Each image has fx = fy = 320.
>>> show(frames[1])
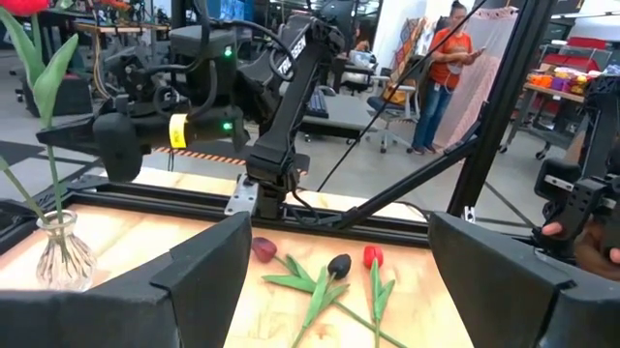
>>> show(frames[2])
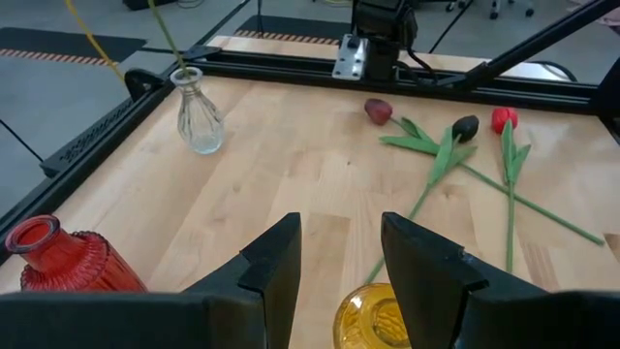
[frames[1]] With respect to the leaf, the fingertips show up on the right side of the frame.
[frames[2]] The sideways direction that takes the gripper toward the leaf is right.
